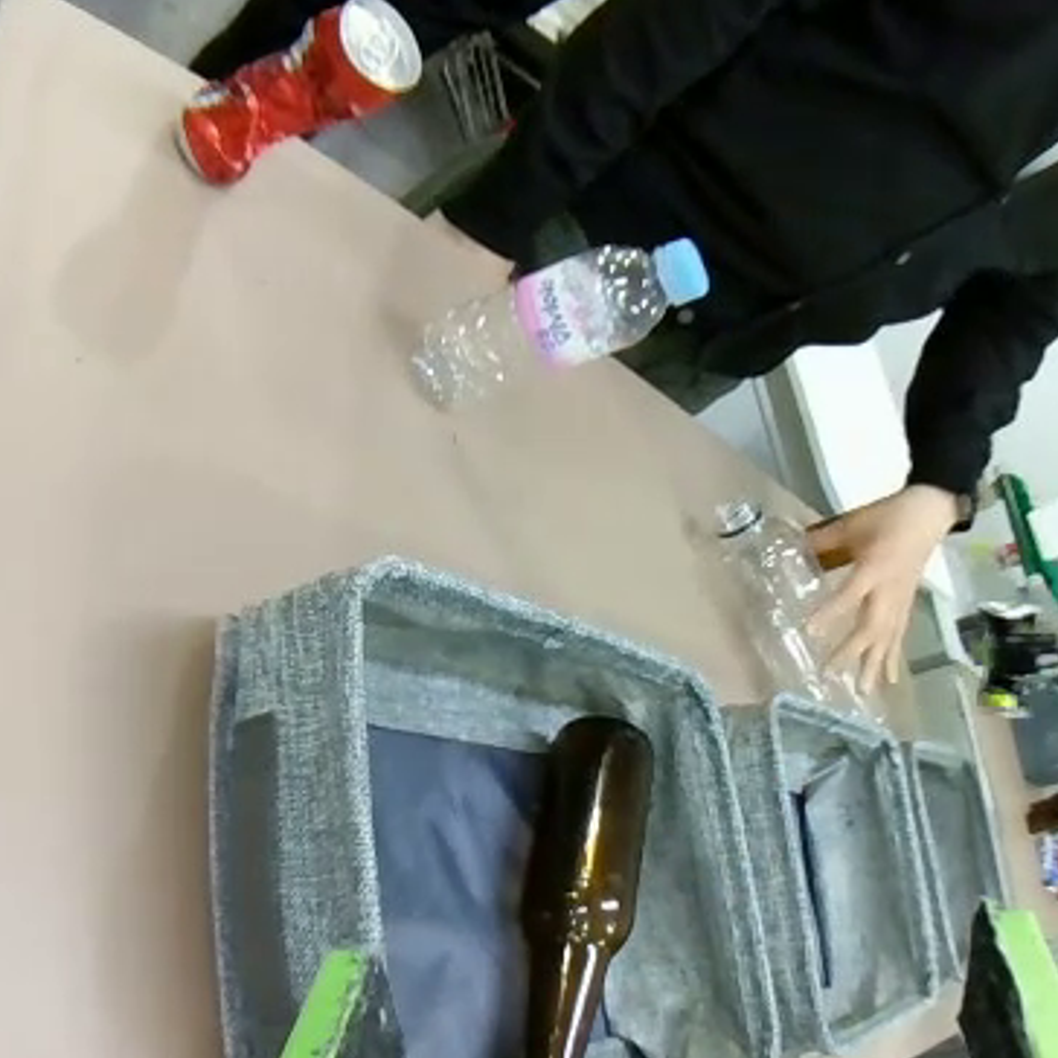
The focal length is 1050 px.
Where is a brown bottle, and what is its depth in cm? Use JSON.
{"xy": [585, 893], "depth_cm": 47.4}
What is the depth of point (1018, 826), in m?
2.121
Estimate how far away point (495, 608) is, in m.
0.424
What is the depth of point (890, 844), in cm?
80.4
